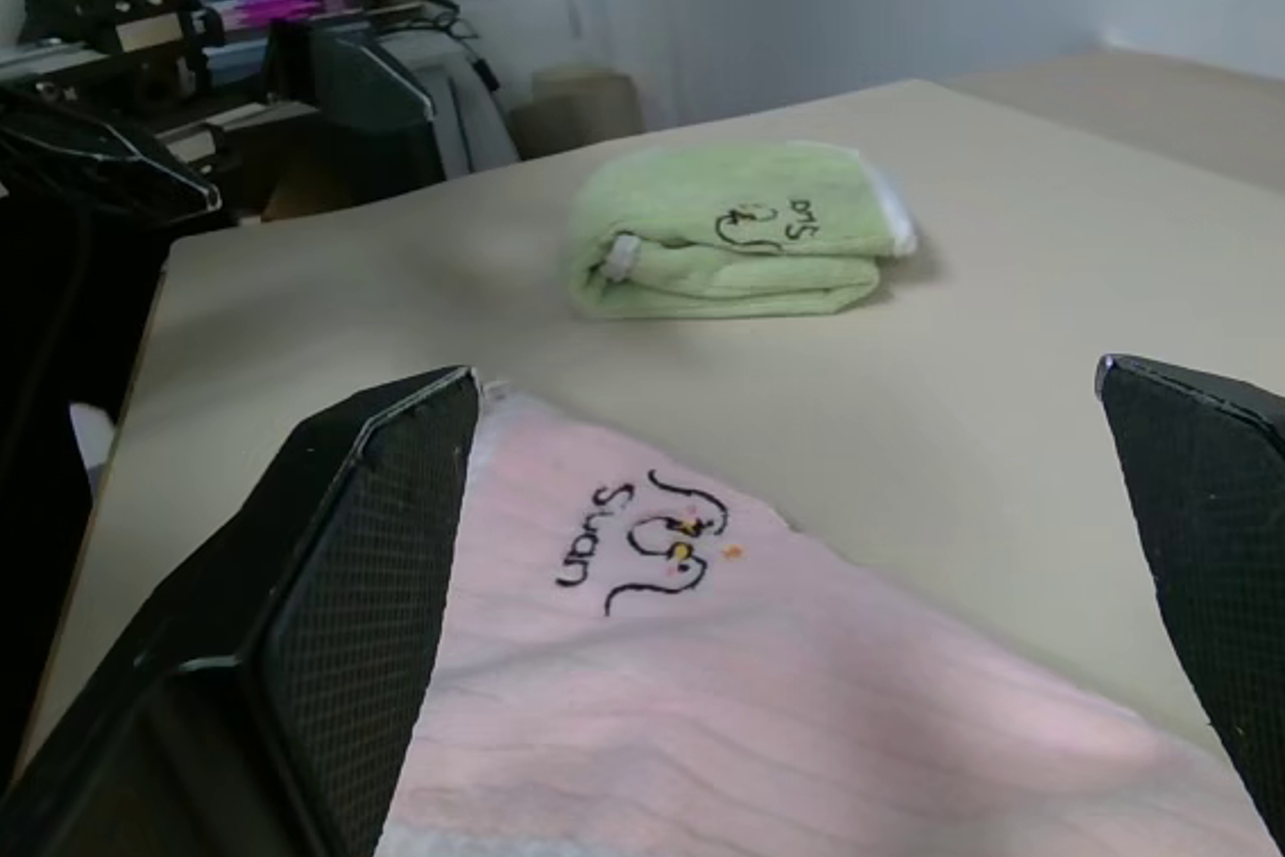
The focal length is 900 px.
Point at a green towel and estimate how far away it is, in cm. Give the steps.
Pixel: (721, 230)
Edge pixels: (572, 230), (912, 230)
Size in pixels = 912 - 572 = 340 px
Physical size ≈ 16.6 cm
Depth = focal length * physical size / size in pixels = 900 * 16.6 / 340 = 43.9 cm
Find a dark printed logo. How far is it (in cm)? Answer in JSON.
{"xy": [651, 520], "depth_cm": 29.6}
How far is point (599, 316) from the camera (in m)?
0.443
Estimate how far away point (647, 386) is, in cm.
38.6
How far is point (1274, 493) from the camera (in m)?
0.071
